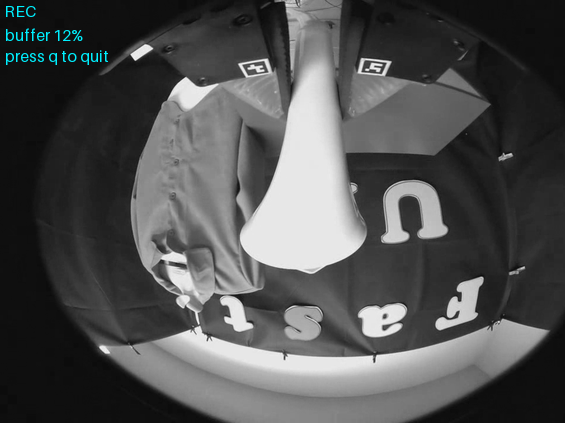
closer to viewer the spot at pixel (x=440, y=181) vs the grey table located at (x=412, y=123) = The grey table located at (x=412, y=123).
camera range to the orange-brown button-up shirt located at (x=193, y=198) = 0.42 m.
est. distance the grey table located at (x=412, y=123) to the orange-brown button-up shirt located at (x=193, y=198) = 0.55 m.
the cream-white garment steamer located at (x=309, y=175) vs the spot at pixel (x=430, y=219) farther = The spot at pixel (x=430, y=219).
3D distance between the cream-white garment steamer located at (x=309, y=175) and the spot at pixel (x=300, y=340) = 1.09 m.
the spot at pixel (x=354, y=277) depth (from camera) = 0.80 m.
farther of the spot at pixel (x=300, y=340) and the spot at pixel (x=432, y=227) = The spot at pixel (x=300, y=340).
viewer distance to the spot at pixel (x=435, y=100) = 0.24 m.
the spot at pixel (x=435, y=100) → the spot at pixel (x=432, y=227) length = 0.70 m.
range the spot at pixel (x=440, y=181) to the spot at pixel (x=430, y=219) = 0.24 m.
